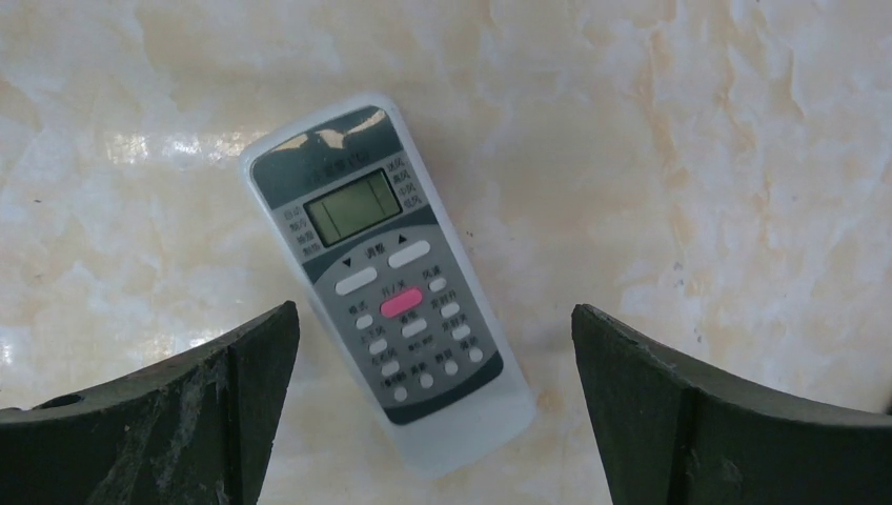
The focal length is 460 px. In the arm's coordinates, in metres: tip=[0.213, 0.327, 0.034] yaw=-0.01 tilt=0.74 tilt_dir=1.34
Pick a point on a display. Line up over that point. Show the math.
Display: at (361, 204)
Spot straight below the gripper: (432, 315)
Error right in the image ≈ -0.022 m
Error up in the image ≈ 0.038 m
Image right, in the arm's axes = (cos(yaw), sin(yaw)) = (cos(-0.01), sin(-0.01)) = (1.000, -0.010)
Image up, in the arm's axes = (-sin(yaw), cos(yaw)) = (0.010, 1.000)
Move = error right × image right + error up × image up = -0.022 × (1.000, -0.010) + 0.038 × (0.010, 1.000) = (-0.022, 0.038) m
Target = tip + move = (0.213, 0.327) + (-0.022, 0.038) = (0.191, 0.365) m
Distance to move = √((-0.022)² + 0.038²) = 0.044 m
Lined up already (within 0.02 m)? 0.044 ≥ 0.02, so no
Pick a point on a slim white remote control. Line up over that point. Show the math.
Slim white remote control: at (336, 173)
Spot straight below the gripper: (432, 315)
Error right in the image ≈ -0.029 m
Error up in the image ≈ 0.047 m
Image right, in the arm's axes = (cos(yaw), sin(yaw)) = (cos(-0.01), sin(-0.01)) = (1.000, -0.010)
Image up, in the arm's axes = (-sin(yaw), cos(yaw)) = (0.010, 1.000)
Move = error right × image right + error up × image up = -0.029 × (1.000, -0.010) + 0.047 × (0.010, 1.000) = (-0.029, 0.047) m
Target = tip + move = (0.213, 0.327) + (-0.029, 0.047) = (0.184, 0.374) m
Distance to move = √((-0.029)² + 0.047²) = 0.055 m
Lined up already (within 0.02 m)? 0.055 ≥ 0.02, so no
